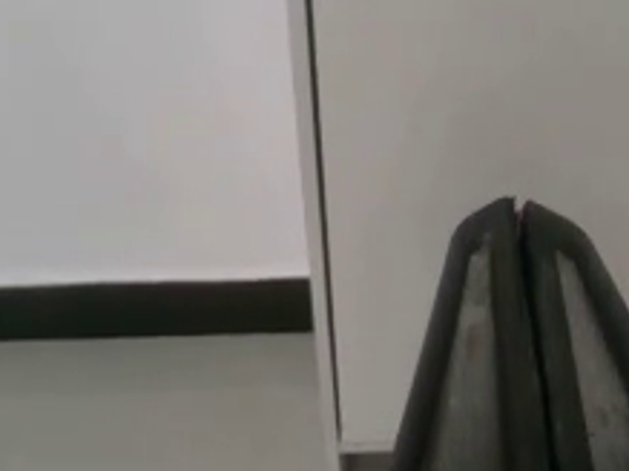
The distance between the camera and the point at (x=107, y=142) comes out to 96.3 centimetres.
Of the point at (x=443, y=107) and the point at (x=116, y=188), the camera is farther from the point at (x=116, y=188).
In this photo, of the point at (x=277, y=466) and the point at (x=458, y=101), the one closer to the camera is the point at (x=458, y=101).
